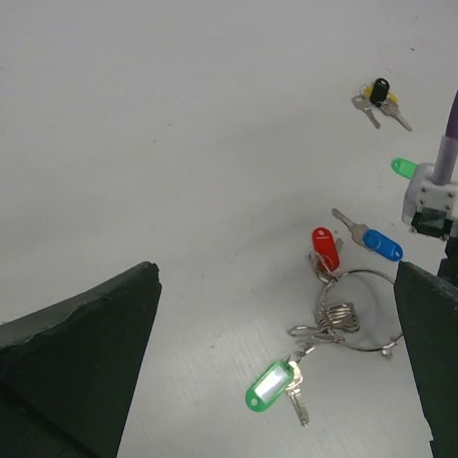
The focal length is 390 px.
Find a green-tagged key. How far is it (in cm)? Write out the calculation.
Pixel: (270, 387)
Edge pixels: (249, 407), (290, 366)
Size in pixels = √((290 - 249)² + (407 - 366)²) = 58 px
Real size ≈ 4.8 cm
Depth = focal length · real size / size in pixels = 390 · 4.8 / 58 = 32.3 cm
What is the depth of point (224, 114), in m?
0.443
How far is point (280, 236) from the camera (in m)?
0.398
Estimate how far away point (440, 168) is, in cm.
21.7
